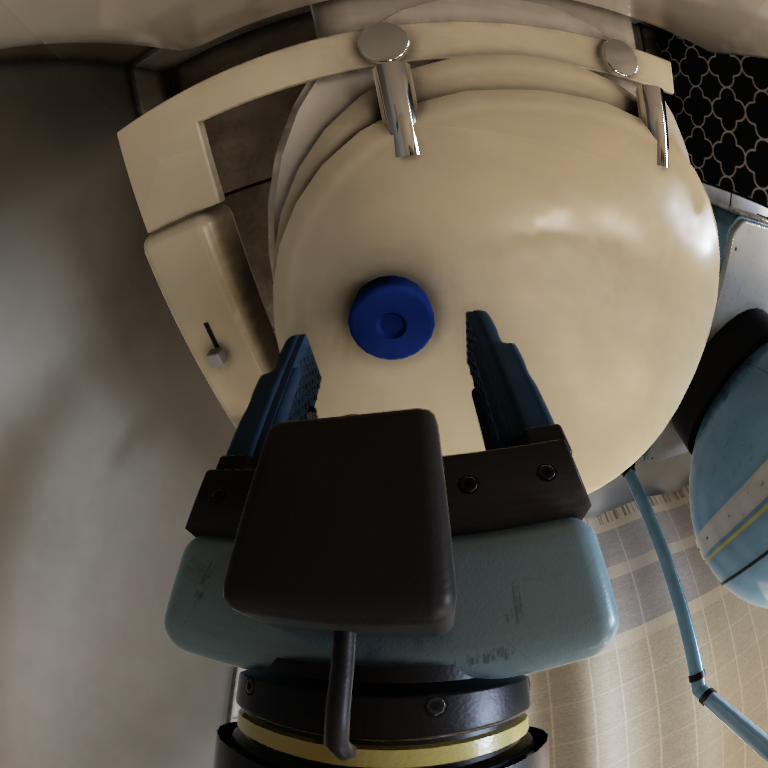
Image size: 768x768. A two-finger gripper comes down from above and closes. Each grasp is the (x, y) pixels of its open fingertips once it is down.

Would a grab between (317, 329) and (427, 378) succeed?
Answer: No

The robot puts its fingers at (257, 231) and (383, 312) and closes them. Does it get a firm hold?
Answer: No

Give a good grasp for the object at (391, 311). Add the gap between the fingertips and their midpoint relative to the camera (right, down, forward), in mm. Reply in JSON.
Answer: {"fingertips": [[330, 313], [452, 315]], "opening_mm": 67, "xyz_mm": [4, -38, 178]}

